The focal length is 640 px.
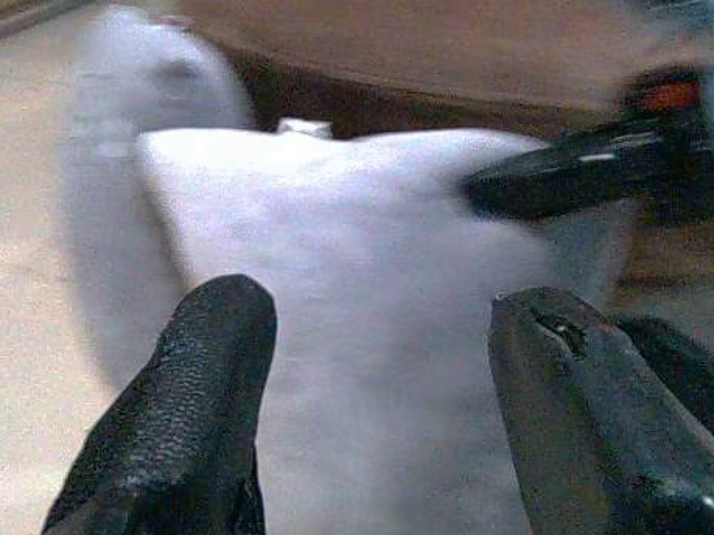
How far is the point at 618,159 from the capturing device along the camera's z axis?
0.989 feet

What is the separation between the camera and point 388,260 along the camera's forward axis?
0.360 meters

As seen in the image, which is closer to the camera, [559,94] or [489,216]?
[489,216]

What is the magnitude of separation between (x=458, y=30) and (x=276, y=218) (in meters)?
0.191

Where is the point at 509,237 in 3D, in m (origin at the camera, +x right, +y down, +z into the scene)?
(0.080, -0.016, 0.334)

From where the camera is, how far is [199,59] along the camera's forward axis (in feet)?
1.425

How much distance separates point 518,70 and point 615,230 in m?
0.142

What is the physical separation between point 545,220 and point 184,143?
232 millimetres

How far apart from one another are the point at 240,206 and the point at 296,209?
0.126ft

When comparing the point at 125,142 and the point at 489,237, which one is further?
the point at 125,142

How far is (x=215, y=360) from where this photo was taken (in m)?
0.073

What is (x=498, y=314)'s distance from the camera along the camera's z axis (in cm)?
10.5

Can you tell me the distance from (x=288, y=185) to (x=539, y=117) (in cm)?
17.6

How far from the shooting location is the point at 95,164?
1.516 feet

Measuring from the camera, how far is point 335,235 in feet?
1.202

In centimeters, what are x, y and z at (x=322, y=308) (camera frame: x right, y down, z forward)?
(-2.0, 2.5, 37.9)

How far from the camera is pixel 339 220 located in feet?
1.194

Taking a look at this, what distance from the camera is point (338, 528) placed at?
437 mm

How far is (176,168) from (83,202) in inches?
4.84

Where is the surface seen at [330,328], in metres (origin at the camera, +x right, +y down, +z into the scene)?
(-0.016, 0.037, 0.381)

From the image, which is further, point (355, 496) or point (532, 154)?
point (355, 496)
